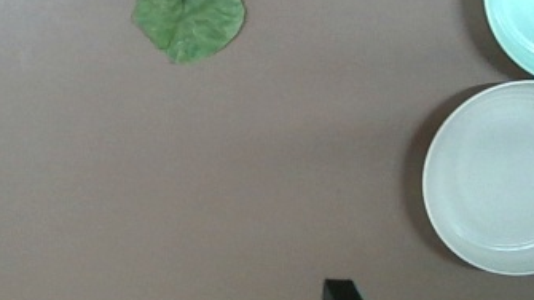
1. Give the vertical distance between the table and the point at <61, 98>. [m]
Roughly 0.00 m.
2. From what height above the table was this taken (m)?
Roughly 0.62 m.
